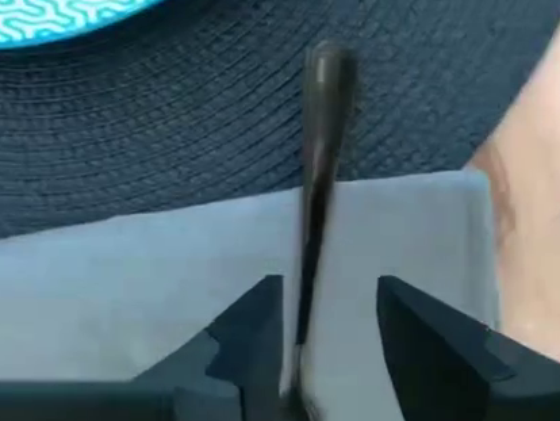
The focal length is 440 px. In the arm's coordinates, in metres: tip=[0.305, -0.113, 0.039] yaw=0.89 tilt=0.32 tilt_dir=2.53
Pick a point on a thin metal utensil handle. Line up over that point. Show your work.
Thin metal utensil handle: pixel (330, 61)
Going straight down, the gripper lands at: (330, 278)
Offset right in the picture ≈ -0.001 m
Offset up in the picture ≈ 0.069 m
Picture right, in the arm's axes = (cos(yaw), sin(yaw)) = (cos(0.89), sin(0.89)) = (0.629, 0.777)
Picture up, in the arm's axes = (-sin(yaw), cos(yaw)) = (-0.777, 0.629)
Move = offset right × picture right + offset up × picture up = -0.001 × (0.629, 0.777) + 0.069 × (-0.777, 0.629) = (-0.054, 0.043) m
Target = tip + move = (0.305, -0.113) + (-0.054, 0.043) = (0.251, -0.070) m
Length of the move = √((-0.054)² + 0.043²) = 0.069 m
Lined up to begin with (within 0.02 m)? 0.069 ≥ 0.02, so no
